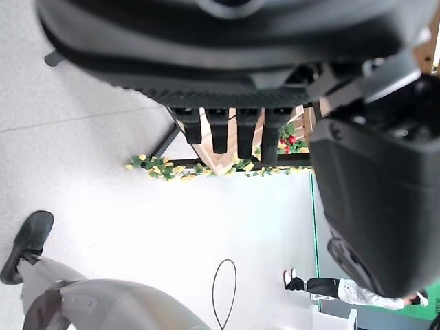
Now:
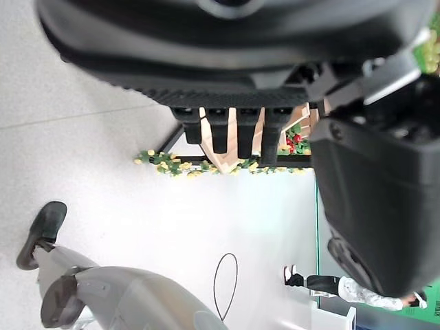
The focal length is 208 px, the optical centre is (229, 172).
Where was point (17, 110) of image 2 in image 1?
out of view
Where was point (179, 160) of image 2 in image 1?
[172, 164]
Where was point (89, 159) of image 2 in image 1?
[77, 165]
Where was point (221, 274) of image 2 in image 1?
[219, 281]
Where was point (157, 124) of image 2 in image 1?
[148, 128]
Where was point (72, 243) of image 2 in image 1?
[60, 254]
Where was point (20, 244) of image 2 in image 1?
[4, 257]
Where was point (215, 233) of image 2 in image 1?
[212, 239]
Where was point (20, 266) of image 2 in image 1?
[3, 281]
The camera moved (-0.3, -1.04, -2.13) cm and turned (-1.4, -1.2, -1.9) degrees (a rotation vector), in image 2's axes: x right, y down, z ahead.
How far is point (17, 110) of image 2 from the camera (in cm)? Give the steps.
Same point in image 1: out of view, so can't triangulate
Depth ≈ 53.2 cm
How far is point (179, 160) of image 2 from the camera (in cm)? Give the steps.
Same point in image 1: (172, 164)
Lens distortion: small
Corrected for the turn = (172, 164) rotated by (1.4, 1.2, 1.9) degrees = (177, 157)
Disparity in y = 157 - 160 = -3 px, too small to triangulate
Depth ≈ 78.4 cm
